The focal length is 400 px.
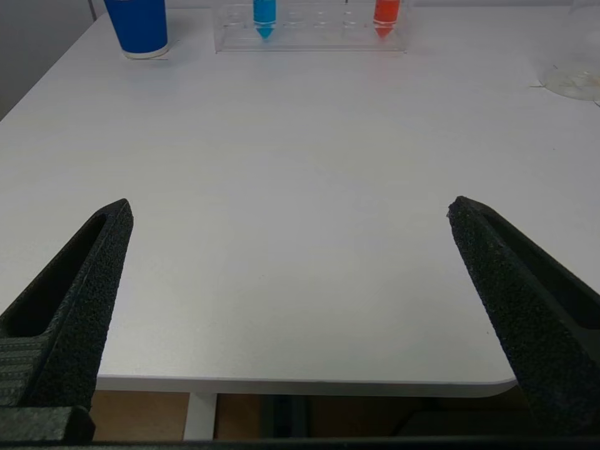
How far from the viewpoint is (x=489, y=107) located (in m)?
0.41

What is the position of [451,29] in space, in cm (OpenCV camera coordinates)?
(20.4, -26.5, 56.1)

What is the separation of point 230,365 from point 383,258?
119mm

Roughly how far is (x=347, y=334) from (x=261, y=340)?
48 millimetres

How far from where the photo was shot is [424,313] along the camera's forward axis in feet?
0.79

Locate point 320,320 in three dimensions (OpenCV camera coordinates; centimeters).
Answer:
(1.1, 5.5, 23.3)

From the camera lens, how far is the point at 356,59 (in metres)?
0.49

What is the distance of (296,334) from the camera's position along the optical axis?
0.743ft

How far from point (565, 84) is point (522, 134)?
11.3cm

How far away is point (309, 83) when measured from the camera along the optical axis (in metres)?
0.44

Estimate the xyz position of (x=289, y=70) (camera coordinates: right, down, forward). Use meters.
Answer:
(-0.013, -0.178, 0.463)

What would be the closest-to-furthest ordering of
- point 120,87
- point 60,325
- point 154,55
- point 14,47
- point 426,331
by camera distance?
point 60,325 < point 426,331 < point 120,87 < point 154,55 < point 14,47

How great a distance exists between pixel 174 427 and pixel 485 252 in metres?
0.76

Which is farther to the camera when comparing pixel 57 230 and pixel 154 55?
pixel 154 55

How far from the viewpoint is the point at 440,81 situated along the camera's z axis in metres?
0.45

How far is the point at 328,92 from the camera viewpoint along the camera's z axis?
428 mm

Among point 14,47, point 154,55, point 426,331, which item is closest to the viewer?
point 426,331

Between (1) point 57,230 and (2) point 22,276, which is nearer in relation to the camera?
(2) point 22,276

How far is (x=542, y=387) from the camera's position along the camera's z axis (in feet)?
0.28

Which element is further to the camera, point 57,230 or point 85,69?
point 85,69

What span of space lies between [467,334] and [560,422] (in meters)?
0.16

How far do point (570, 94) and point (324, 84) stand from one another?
248 millimetres

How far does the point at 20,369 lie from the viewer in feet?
0.21
